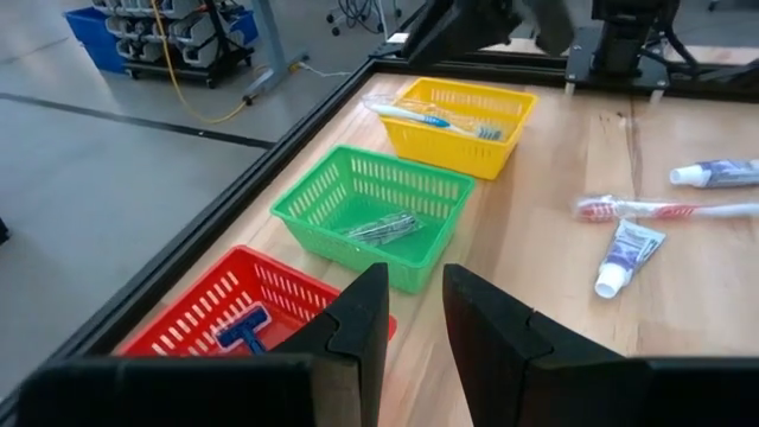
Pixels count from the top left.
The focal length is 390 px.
**Sideways, where's the silvery packet compared to the fingertips?**
Close to 11 mm to the left.

**Based on this wrist cam shot, is the yellow basket at (469, 119) left of where the TCP is now? Write 1 for yes and 0 for no.**
0

**The gripper tips — how far from the dark blue razor?**
233 mm.

**I'm trying to aim at the red basket at (225, 314) — tell me the sideways and up/down shift.**
Approximately 136 mm to the left and 122 mm down.

**Is the tool tip left of the green basket at (368, 196)? Write 1 for yes and 0 for no.**
0

**If I want the jaws centered on the yellow basket at (469, 119) vertically in the wrist view, how far up or down do I go?**
Looks like 7 mm up.

**If the hand keeps moving straight where it points, how far until the fingertips are level with the red basket at (225, 314)?**
163 mm or so.

**Please estimate how far the green basket at (368, 196) lies ahead of the gripper tips along its pointing axis.**
About 299 mm, forward only.

